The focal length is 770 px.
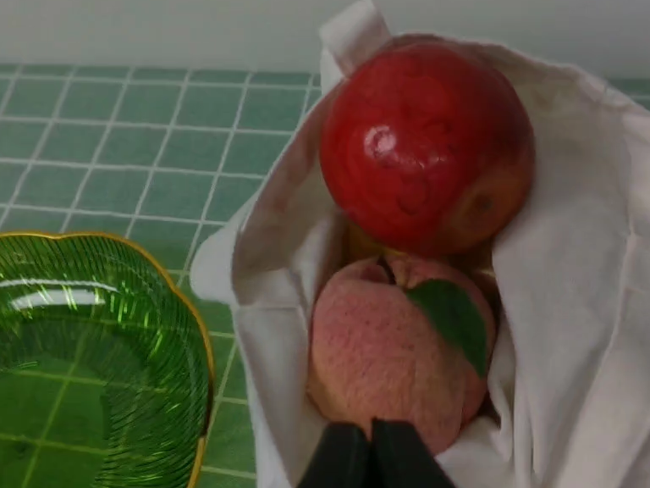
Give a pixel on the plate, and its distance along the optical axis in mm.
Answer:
(13, 384), 465 mm

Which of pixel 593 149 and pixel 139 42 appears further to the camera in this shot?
pixel 139 42

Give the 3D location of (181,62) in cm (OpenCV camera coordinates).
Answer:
(-11.4, -14.4, 61.4)

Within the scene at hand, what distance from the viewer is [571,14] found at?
506 millimetres

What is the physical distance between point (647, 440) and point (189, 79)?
44.7cm

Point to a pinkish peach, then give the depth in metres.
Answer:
(376, 349), 0.280 metres

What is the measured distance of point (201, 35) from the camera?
583 millimetres

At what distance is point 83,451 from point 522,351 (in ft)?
0.89

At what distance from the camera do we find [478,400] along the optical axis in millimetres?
296

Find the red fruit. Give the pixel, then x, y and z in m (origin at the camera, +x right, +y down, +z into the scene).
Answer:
(426, 142), at (0.036, -0.036, 0.272)

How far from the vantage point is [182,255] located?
0.51 m

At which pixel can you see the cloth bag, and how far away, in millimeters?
(595, 317), 293 millimeters

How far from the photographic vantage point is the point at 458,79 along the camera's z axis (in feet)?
0.91

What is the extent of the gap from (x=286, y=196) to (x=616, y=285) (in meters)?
0.14

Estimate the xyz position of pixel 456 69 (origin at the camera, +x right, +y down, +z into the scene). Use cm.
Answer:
(4.7, -6.3, 27.9)

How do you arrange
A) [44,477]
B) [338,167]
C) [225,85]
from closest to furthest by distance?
[338,167] < [44,477] < [225,85]

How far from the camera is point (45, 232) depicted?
1.591 ft

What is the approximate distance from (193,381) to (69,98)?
28.9cm

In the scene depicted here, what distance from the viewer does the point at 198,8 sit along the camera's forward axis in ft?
1.83

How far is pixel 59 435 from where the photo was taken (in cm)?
44.4

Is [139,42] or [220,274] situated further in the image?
[139,42]
